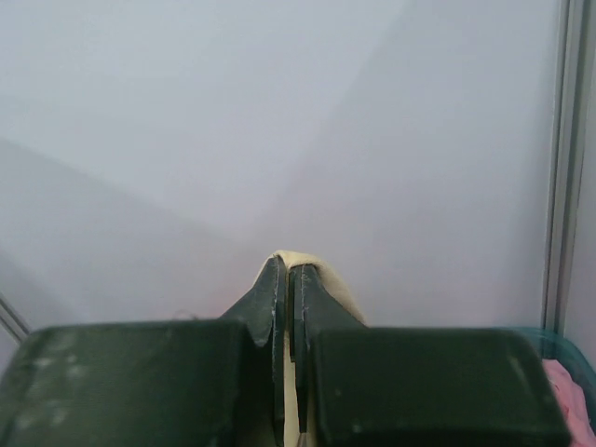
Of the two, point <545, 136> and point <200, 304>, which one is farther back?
Of point <545, 136> and point <200, 304>, the camera is farther from point <200, 304>.
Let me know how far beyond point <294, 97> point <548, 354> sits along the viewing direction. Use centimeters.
The depth of point <548, 354> exceeds that of point <294, 97> by 16 cm.
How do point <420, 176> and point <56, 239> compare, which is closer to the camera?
Between point <420, 176> and point <56, 239>, the lens is nearest to point <420, 176>.
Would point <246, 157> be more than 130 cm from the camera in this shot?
No
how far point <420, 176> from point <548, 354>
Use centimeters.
A straight line from point <420, 176> to point <548, 354> would be 47 cm long.
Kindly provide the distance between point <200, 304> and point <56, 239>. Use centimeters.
The distance from point <200, 304> to point <56, 239> is 33 cm.
